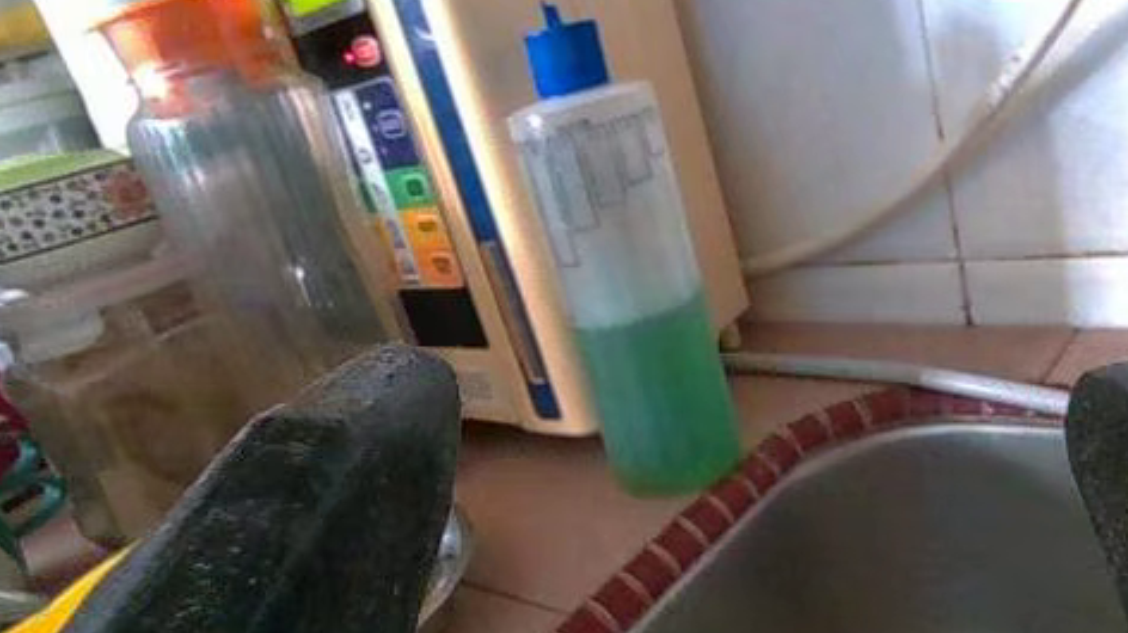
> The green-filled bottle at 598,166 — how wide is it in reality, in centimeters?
5.2 cm
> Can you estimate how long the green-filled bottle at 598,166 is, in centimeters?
20.2 cm
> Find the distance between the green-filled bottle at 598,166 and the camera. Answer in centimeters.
36.1 cm
